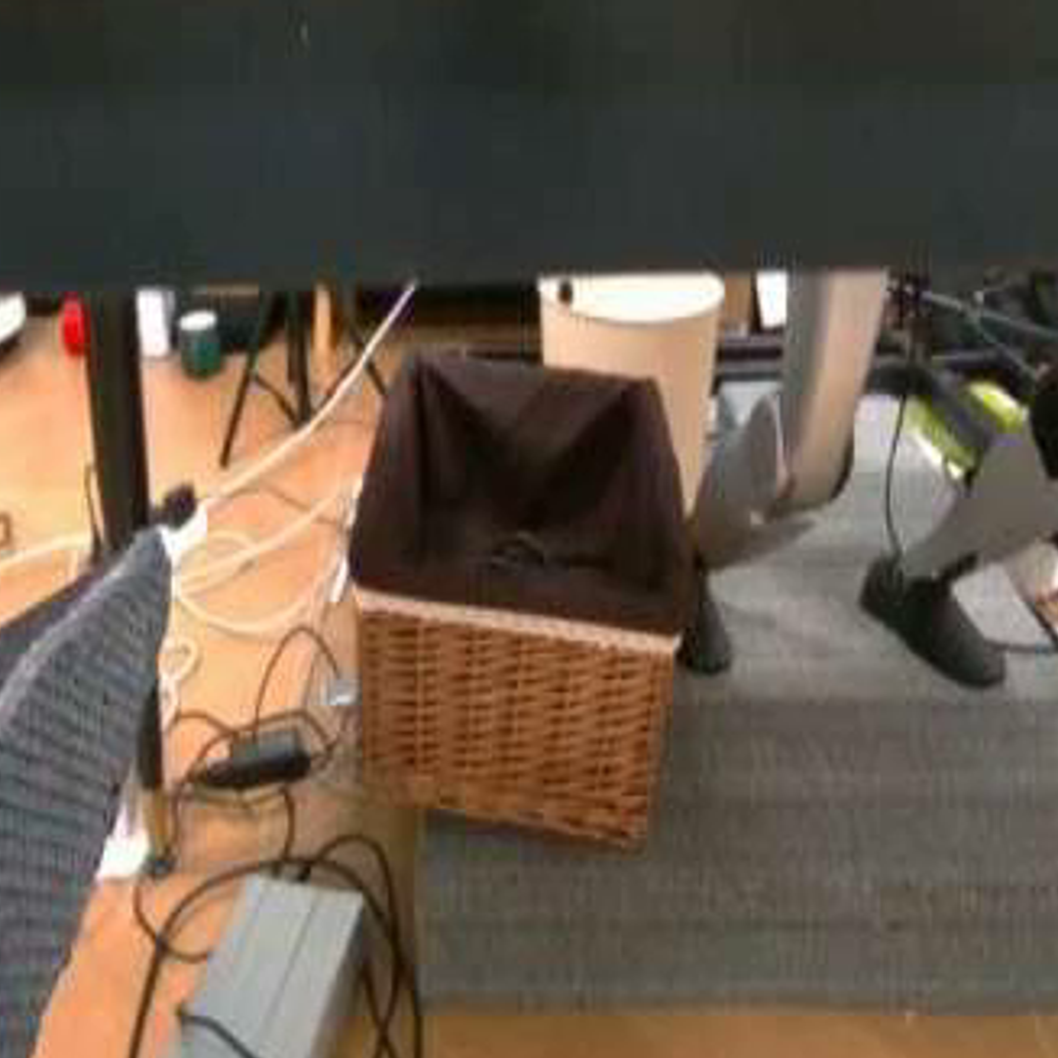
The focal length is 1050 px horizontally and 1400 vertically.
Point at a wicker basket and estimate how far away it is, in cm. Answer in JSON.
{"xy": [512, 719], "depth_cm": 99.1}
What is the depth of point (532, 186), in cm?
17.0
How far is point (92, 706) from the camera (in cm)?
7.8
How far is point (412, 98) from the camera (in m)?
0.163
